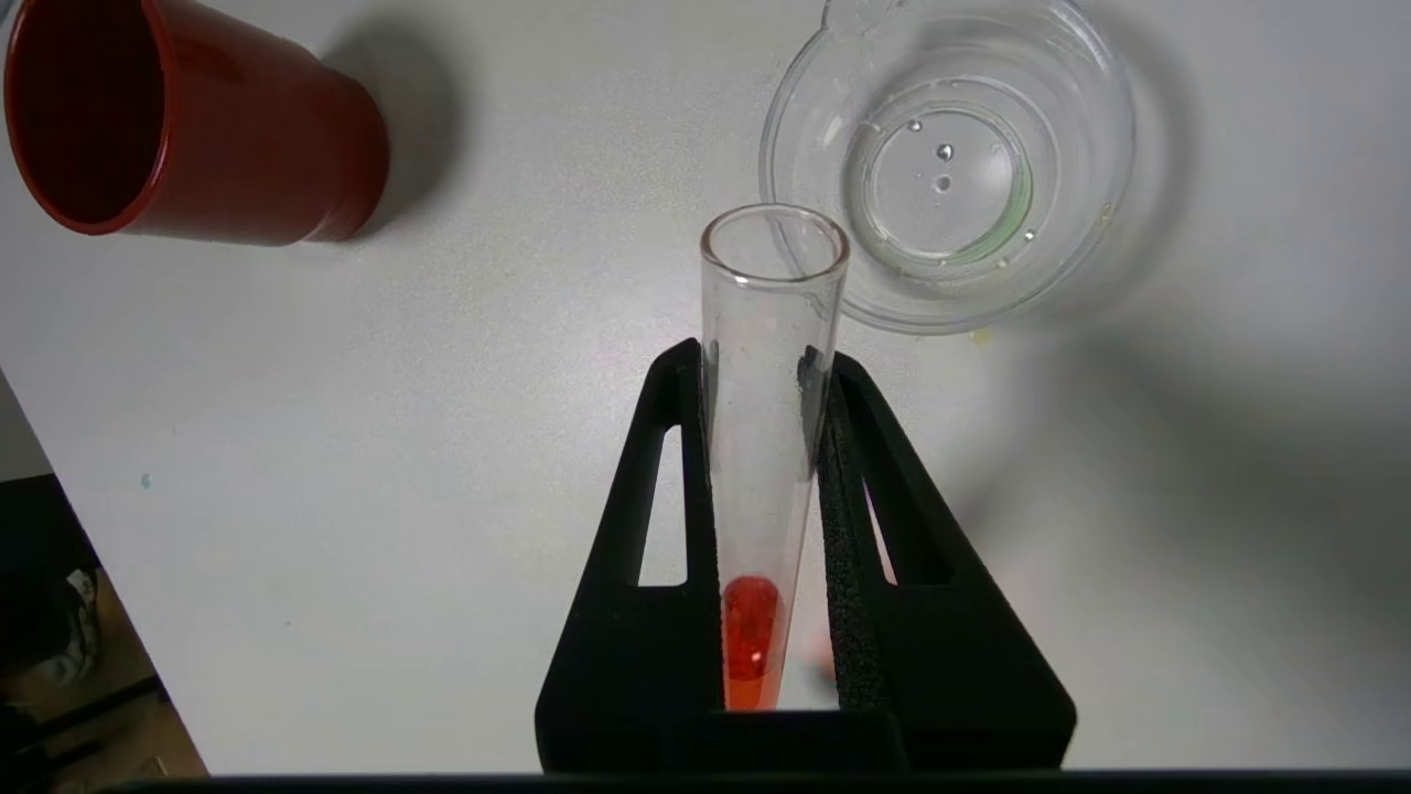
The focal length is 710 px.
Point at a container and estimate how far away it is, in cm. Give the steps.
Pixel: (1102, 199)
Opposite edges: (760, 168), (1134, 168)
Span in the image = 1134 - 760 = 374 px
Actual span: about 10.8 cm
Distance from the camera = focal length * actual span / span in the image = 710 * 10.8 / 374 = 20.5 cm
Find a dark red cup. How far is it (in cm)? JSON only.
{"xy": [187, 121], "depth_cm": 20.9}
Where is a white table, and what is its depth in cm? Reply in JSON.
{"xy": [332, 442], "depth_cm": 31.8}
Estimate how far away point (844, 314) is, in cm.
22.9
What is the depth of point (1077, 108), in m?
0.200
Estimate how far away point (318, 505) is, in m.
0.325
